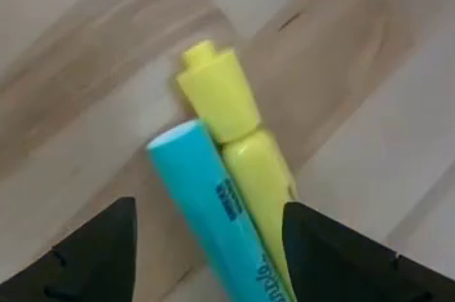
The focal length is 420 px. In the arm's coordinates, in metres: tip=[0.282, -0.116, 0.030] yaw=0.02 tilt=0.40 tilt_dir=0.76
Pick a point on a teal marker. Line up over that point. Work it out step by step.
Teal marker: pixel (212, 220)
Where the gripper would land: (215, 218)
Offset right in the picture: about -0.001 m
Offset up in the picture: about 0.000 m
Picture right, in the arm's axes = (cos(yaw), sin(yaw)) = (cos(0.02), sin(0.02)) = (1.000, 0.020)
Picture up, in the arm's axes = (-sin(yaw), cos(yaw)) = (-0.020, 1.000)
Move = offset right * picture right + offset up * picture up = -0.001 * (1.000, 0.020) + 0.000 * (-0.020, 1.000) = (-0.001, 0.000) m
New position = tip + move = (0.282, -0.116) + (-0.001, 0.000) = (0.281, -0.116) m
Distance to move = sqrt((-0.001)^2 + 0.000^2) = 0.001 m
Lined up before moving (within 0.02 m)? 0.001 < 0.02, so yes
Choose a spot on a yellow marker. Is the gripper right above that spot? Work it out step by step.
Yellow marker: pixel (244, 149)
Where the gripper would land: (215, 218)
Offset right in the picture: about 0.008 m
Offset up in the picture: about 0.018 m
Picture right, in the arm's axes = (cos(yaw), sin(yaw)) = (cos(0.02), sin(0.02)) = (1.000, 0.020)
Picture up, in the arm's axes = (-sin(yaw), cos(yaw)) = (-0.020, 1.000)
Move = offset right * picture right + offset up * picture up = 0.008 * (1.000, 0.020) + 0.018 * (-0.020, 1.000) = (0.008, 0.018) m
New position = tip + move = (0.282, -0.116) + (0.008, 0.018) = (0.290, -0.098) m
Distance to move = sqrt(0.008^2 + 0.018^2) = 0.01970 m
Lined up (within 0.02 m)? 0.01970 < 0.02, so yes
